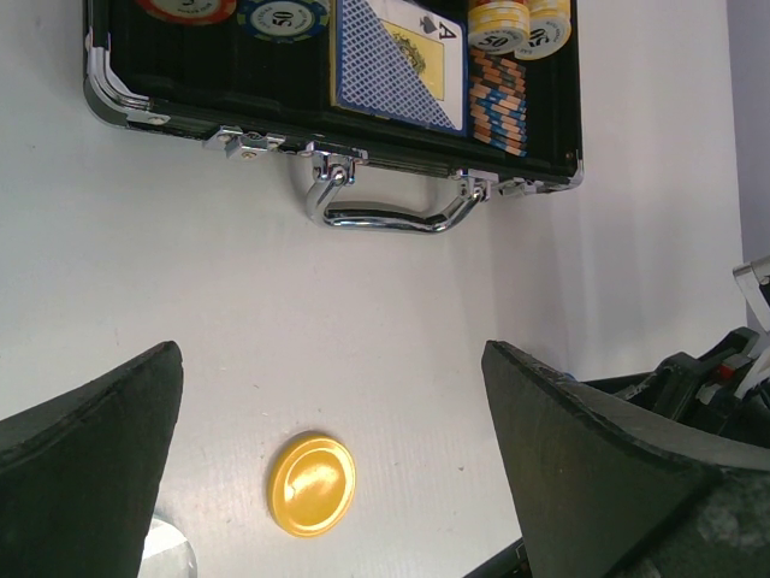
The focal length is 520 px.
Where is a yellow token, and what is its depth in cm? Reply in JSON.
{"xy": [312, 481], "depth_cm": 26.0}
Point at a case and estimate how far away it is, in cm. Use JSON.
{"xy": [171, 93], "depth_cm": 18.6}
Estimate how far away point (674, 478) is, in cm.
6.5
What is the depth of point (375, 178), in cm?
29.0
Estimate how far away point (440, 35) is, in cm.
28.0
